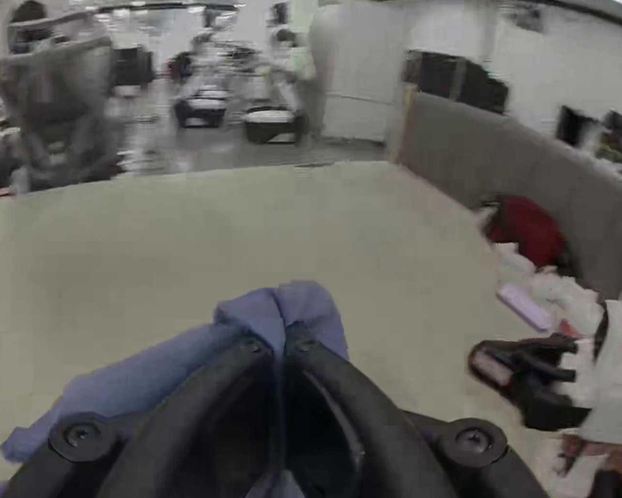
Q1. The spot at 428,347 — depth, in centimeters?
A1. Approximately 42.8 cm.

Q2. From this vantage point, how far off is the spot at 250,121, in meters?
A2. Approximately 2.521 m.

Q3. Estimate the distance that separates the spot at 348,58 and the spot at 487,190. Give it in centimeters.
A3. Approximately 254.5 cm.

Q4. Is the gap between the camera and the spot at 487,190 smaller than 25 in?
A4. No.

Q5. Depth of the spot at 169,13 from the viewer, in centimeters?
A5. Approximately 420.6 cm.

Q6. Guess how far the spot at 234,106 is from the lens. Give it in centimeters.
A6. Approximately 351.1 cm.

